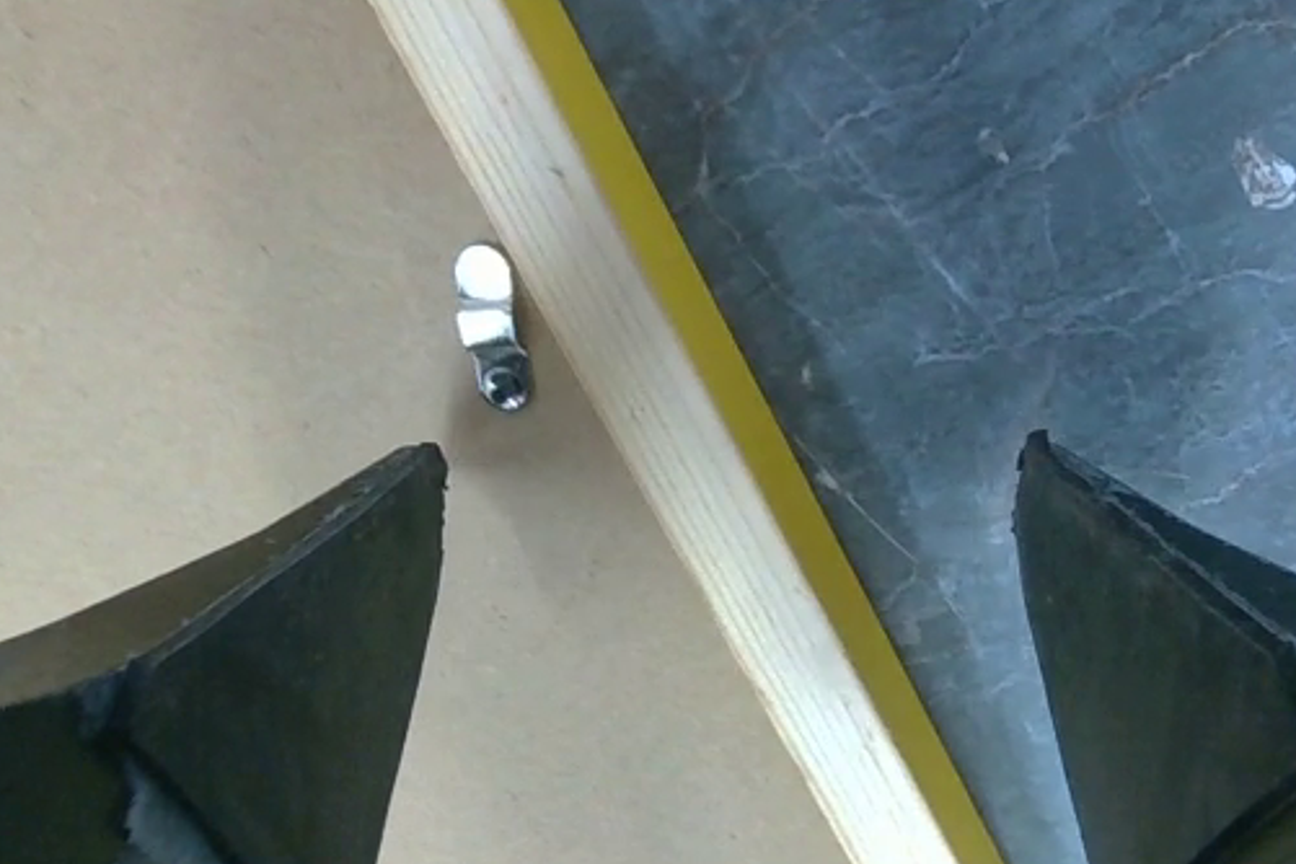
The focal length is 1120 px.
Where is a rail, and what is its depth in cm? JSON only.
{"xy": [529, 210], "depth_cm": 13.6}
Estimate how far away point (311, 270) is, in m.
0.16
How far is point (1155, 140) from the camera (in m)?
0.14
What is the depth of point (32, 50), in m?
0.16
